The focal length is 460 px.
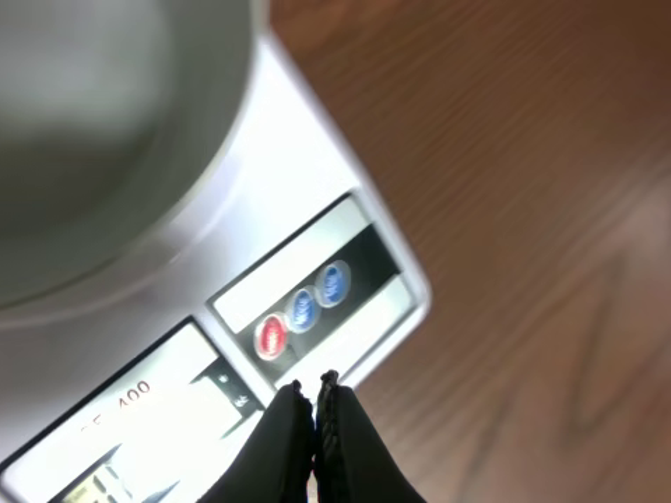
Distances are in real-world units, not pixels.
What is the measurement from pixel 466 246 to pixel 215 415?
13.4cm

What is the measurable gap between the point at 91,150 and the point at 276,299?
0.239ft

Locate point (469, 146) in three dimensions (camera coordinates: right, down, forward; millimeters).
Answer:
(64, -51, 221)

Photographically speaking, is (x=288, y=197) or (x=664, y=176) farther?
(x=664, y=176)

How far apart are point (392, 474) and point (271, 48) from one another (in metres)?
0.143

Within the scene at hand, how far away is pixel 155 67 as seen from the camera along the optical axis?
0.385 feet

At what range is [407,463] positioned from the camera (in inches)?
7.67

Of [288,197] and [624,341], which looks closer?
[288,197]

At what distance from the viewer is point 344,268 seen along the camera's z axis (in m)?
0.167

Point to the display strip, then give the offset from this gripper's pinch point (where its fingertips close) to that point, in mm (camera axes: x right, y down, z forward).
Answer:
(120, 421), offset (-59, 17, 36)

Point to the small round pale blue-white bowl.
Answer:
(37, 127)

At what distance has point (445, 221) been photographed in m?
0.211

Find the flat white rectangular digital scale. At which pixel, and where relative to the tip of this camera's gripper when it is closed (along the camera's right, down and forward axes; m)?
[302, 183], offset (-0.007, -0.057, 0.064)

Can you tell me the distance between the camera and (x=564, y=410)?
0.236 metres

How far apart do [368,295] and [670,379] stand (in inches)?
8.63

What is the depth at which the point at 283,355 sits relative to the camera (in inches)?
6.17

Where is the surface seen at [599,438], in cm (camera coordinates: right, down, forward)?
(14.0, 10.0, 24.6)

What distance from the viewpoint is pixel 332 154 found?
0.541 ft

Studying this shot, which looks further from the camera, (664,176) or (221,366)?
(664,176)

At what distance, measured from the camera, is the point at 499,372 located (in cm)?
21.9
